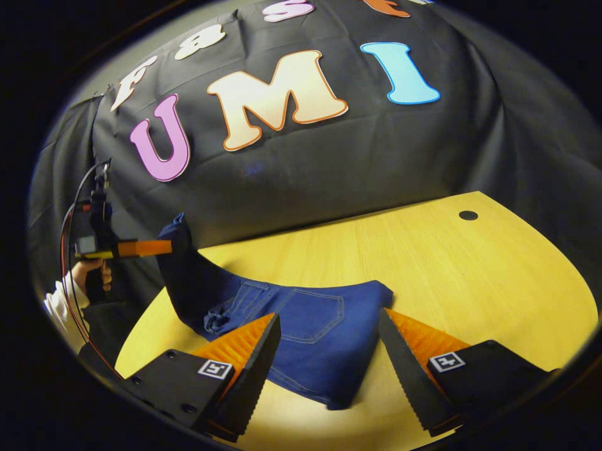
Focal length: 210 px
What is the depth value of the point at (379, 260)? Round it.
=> 38 cm
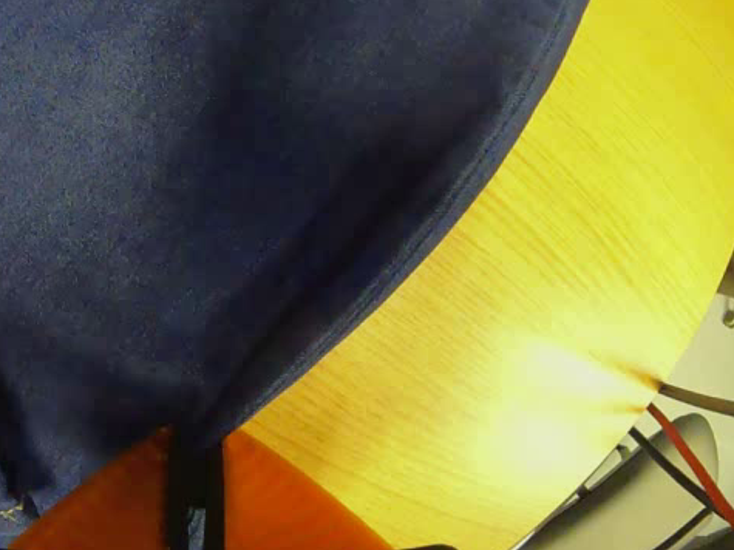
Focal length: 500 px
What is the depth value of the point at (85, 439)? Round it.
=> 11 cm
